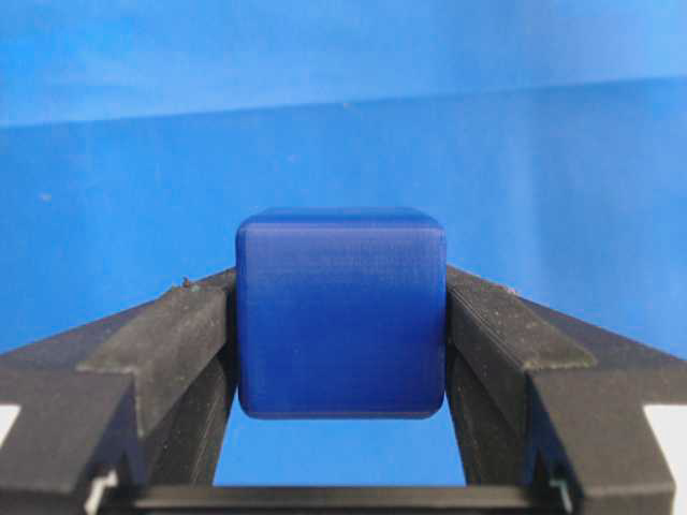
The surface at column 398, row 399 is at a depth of 13.1 centimeters.
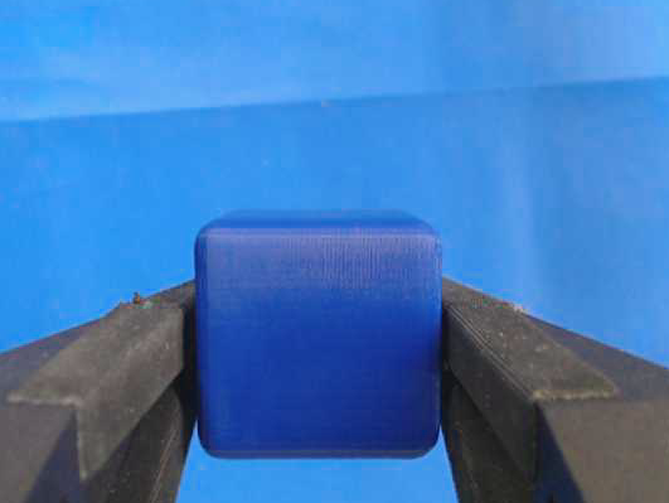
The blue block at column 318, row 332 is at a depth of 12.9 centimeters.
